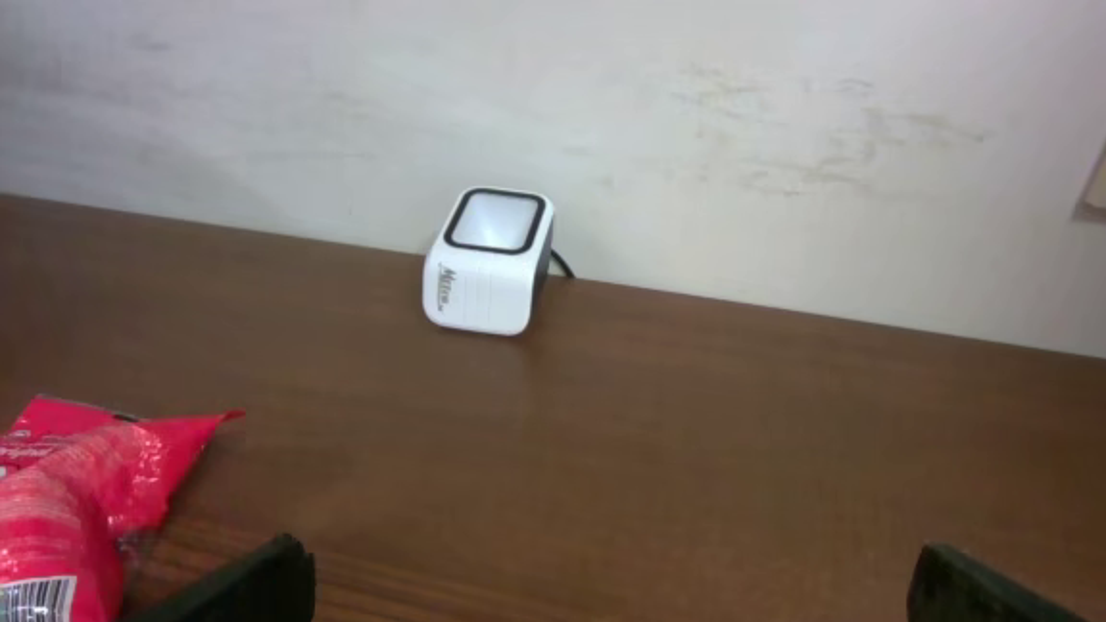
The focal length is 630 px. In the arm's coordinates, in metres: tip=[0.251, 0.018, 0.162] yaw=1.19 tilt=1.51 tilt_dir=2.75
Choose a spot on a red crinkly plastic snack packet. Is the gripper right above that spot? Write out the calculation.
Red crinkly plastic snack packet: pixel (96, 463)
Going straight down, the gripper lands: below the image
Offset right in the image ≈ -0.223 m
Offset up in the image ≈ 0.154 m
Image right, in the arm's axes = (cos(yaw), sin(yaw)) = (cos(1.19), sin(1.19)) = (0.372, 0.928)
Image up, in the arm's axes = (-sin(yaw), cos(yaw)) = (-0.928, 0.372)
Move = offset right * image right + offset up * image up = -0.223 * (0.372, 0.928) + 0.154 * (-0.928, 0.372) = (-0.226, -0.150) m
New position = tip + move = (0.251, 0.018) + (-0.226, -0.150) = (0.025, -0.132) m
Length of the move = sqrt((-0.226)^2 + (-0.150)^2) = 0.271 m
Lined up (within 0.02 m)? 0.271 >= 0.02, so no
